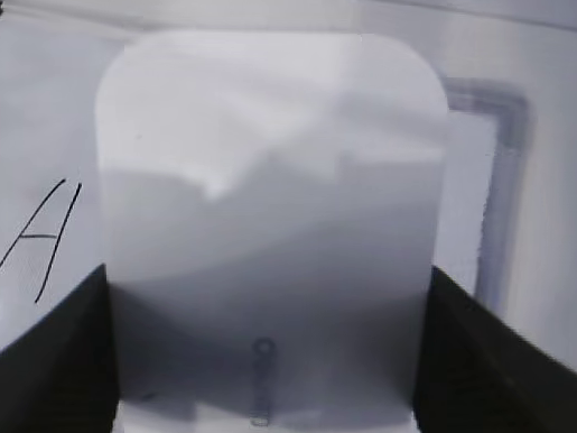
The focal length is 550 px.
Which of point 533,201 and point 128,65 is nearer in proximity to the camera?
point 128,65

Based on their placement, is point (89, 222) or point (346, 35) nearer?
point (346, 35)

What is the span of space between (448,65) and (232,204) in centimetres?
41.3

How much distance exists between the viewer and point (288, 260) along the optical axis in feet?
0.333

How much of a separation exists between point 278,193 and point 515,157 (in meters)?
0.399

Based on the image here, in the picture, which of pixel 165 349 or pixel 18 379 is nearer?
pixel 18 379

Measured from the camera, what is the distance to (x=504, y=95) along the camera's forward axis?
45.7cm

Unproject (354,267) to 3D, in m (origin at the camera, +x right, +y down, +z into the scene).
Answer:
(0.012, 0.009, 0.103)

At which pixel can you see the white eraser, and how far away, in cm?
(268, 192), 9.6 cm

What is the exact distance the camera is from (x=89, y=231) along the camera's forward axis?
44.8 centimetres

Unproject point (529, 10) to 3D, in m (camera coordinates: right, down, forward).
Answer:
(0.205, -0.176, 0.470)

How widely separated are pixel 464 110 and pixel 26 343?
427mm

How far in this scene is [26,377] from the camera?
0.078 metres

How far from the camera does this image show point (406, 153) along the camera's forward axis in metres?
0.096

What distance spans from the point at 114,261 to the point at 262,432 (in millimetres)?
48

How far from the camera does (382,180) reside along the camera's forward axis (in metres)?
0.097

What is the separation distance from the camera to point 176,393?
0.113 meters

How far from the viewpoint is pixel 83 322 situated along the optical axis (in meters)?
0.092
